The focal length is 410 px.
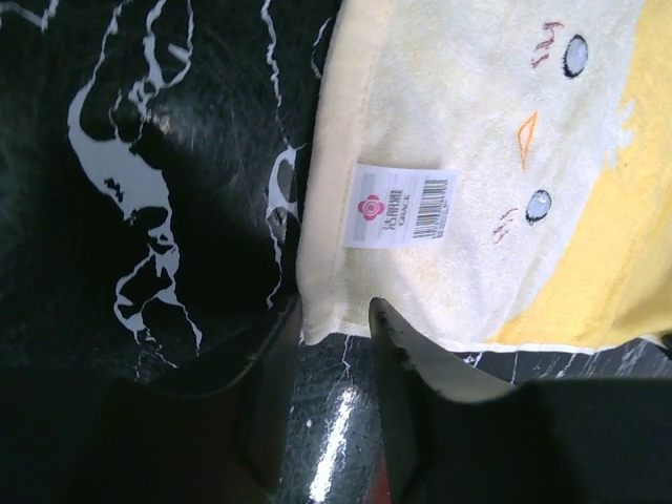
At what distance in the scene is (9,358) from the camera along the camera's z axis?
0.106m

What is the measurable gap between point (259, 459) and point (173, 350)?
0.058 m

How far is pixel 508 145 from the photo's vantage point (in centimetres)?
19.1

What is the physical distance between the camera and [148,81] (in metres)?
0.102

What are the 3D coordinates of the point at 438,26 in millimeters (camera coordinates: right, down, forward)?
(36, -83, 146)

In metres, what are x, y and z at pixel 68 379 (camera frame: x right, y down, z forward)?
(-0.022, 0.010, 0.034)

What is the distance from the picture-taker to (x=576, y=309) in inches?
11.81

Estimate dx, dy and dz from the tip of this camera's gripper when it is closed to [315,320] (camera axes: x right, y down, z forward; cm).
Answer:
(-0.7, 0.6, 0.9)

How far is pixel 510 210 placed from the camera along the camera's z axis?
0.209 meters

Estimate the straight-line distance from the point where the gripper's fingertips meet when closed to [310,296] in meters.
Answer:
0.010

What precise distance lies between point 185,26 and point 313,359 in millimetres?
124

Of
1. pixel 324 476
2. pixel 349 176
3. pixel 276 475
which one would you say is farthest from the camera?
pixel 324 476

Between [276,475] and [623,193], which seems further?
[623,193]

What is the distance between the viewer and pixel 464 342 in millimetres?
226

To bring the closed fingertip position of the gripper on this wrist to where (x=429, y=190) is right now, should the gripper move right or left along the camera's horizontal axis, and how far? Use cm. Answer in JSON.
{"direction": "right", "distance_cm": 4.0}

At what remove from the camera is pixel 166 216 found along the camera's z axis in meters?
0.116

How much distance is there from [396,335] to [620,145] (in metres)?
0.232

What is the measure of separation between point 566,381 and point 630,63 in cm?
26.4

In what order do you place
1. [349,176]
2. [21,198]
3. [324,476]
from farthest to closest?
[324,476]
[349,176]
[21,198]

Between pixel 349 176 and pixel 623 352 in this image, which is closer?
pixel 349 176

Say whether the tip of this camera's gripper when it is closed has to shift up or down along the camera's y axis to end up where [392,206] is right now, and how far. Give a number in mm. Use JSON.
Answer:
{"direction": "up", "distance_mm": 39}

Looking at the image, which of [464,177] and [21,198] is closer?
[21,198]

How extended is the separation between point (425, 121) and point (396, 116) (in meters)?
0.016

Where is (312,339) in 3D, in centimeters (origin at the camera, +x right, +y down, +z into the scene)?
(-1.0, 3.3, 16.2)

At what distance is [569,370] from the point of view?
350 millimetres

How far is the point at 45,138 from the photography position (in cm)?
9.4

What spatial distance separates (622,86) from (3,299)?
11.57 inches
